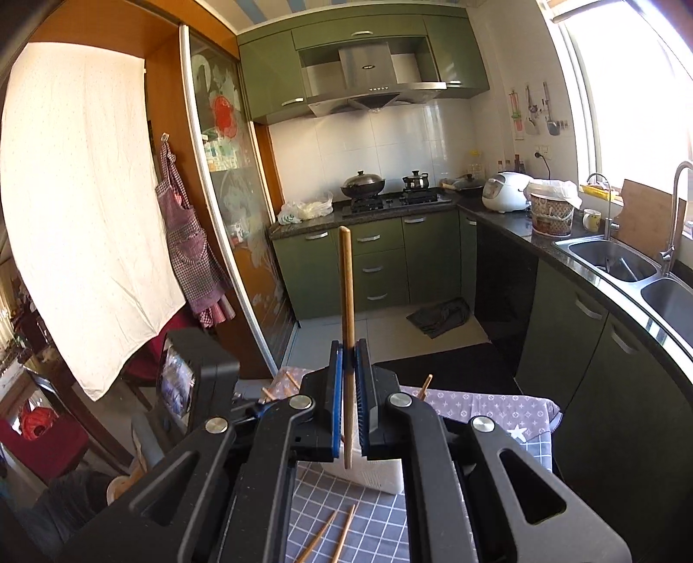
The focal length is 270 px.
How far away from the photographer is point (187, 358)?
14.9 cm

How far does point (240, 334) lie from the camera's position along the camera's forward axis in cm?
144.7

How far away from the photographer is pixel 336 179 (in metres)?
2.07

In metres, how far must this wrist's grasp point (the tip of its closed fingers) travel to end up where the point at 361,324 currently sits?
1.92

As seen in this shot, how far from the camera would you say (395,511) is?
28.7 centimetres

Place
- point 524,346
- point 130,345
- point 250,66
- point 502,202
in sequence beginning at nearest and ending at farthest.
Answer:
point 130,345 < point 524,346 < point 502,202 < point 250,66

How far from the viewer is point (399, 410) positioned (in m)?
0.07

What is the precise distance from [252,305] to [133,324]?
0.67 metres

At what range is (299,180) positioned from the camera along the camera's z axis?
6.821ft

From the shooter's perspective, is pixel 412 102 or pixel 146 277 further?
pixel 412 102

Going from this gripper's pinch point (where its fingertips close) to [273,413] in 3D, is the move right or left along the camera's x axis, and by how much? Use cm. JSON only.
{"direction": "left", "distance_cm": 2.3}

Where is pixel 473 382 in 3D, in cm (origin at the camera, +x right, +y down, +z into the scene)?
(69.6, 52.0, 125.5)

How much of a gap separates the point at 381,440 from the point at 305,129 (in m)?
2.27

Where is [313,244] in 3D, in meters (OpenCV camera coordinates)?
(-0.203, -0.274, 1.769)

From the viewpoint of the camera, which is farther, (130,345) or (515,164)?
(515,164)

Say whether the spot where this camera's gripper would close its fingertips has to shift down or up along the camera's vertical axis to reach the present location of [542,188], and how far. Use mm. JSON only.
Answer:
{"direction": "up", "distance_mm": 432}

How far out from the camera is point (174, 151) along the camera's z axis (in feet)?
3.29

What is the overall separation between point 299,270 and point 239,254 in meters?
0.57

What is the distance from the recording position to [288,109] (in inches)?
60.16

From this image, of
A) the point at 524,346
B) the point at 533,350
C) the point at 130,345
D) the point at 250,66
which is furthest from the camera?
the point at 250,66

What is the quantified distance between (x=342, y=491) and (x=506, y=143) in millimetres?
2117

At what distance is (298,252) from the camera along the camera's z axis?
5.899 feet

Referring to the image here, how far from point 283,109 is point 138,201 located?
3.732ft

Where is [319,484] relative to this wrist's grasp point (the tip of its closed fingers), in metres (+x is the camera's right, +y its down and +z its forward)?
(-0.042, 0.295, 0.224)

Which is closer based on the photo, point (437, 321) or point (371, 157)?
point (437, 321)

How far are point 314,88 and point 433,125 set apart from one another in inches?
40.23

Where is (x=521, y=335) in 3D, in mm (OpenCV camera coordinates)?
(831, 233, 1039)
